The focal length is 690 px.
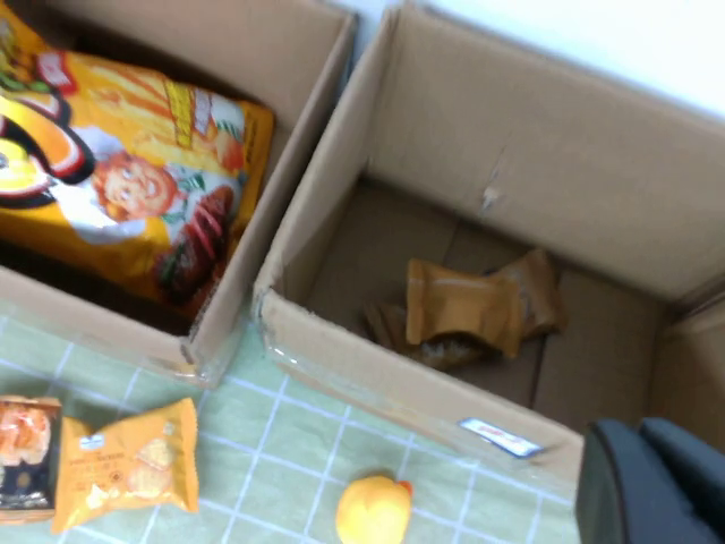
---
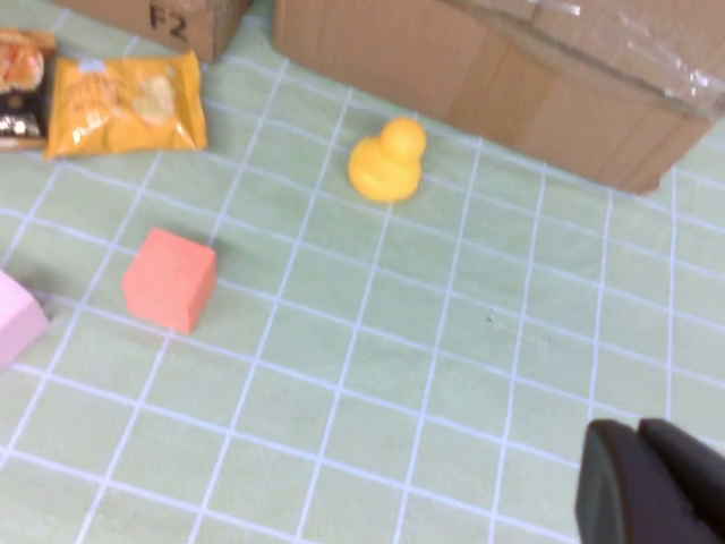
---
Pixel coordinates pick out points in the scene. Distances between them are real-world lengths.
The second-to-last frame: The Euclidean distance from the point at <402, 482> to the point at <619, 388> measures 6.7 inches.
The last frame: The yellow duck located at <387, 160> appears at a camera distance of 16.6 inches.
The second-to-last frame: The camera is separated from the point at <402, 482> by 18.0 inches.
